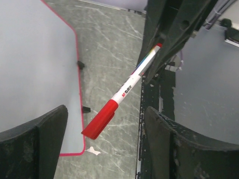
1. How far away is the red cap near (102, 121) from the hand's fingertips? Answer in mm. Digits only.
13
